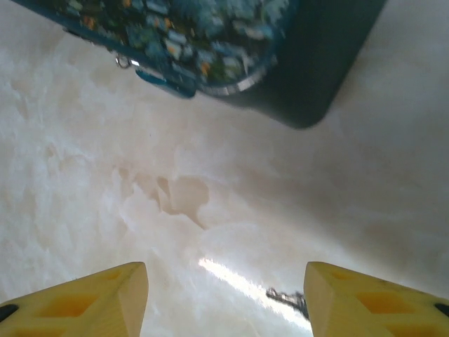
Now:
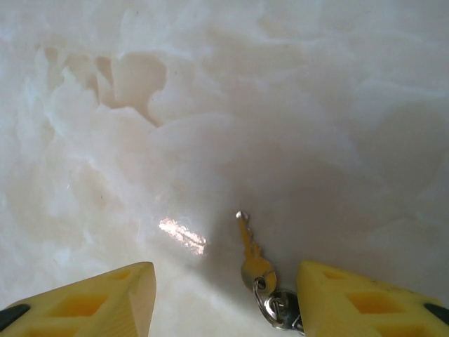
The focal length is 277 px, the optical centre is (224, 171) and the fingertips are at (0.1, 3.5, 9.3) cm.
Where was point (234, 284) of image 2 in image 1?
out of view
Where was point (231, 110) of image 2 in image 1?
[256, 221]
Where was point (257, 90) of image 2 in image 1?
[274, 208]
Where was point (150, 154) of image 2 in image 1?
[199, 248]
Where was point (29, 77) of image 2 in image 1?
[107, 187]
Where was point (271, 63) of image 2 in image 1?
[282, 190]
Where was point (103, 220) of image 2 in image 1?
[168, 297]
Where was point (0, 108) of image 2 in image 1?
[86, 208]
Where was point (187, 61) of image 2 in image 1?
[223, 185]
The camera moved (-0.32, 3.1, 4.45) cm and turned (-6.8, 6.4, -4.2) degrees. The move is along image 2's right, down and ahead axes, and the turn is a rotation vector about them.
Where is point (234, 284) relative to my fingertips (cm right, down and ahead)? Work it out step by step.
Same point in image 1: out of view, so can't triangulate
Depth by eye ≈ 10.3 cm
Right of the camera = (x - centre x) * depth / focal length = (234 - 224) * 10.3 / 277 = 0.4 cm
Down from the camera = (y - centre y) * depth / focal length = (284 - 171) * 10.3 / 277 = 4.2 cm
From the fingertips = (right, down, depth) - fingertips = (0.4, 4.2, 10.3) - (0.1, 3.5, 9.3) = (0.3, 0.7, 1.0) cm
Is that point where the fingertips would close? maybe
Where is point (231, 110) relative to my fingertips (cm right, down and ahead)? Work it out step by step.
Same point in image 1: (256, 221)
Lens distortion: small
Without the rotation = (256, 221) rotated by (6.8, -6.4, 4.2) degrees = (222, 188)
Parallax in y = 188 - 110 = 78 px
Pixels from centre = 188 - 171 = 17 px
Depth = (focal length * move down - pixels from centre * move ahead) / parallax = (277 * 3.1 - 17 * 4.45) / 78 = (858.7 - 75.65) / 78 = 783.05 / 78 = 10.0 cm
Right of the camera = (x - centre x) * depth / focal length = (231 - 224) * 10.0 / 277 = 0.3 cm
Down from the camera = (y - centre y) * depth / focal length = (110 - 171) * 10.0 / 277 = -2.2 cm
From the fingertips = (right, down, depth) - fingertips = (0.3, -2.2, 10.0) - (0.1, 3.5, 9.3) = (0.2, -5.7, 0.7) cm
Is that point where the fingertips would close? no
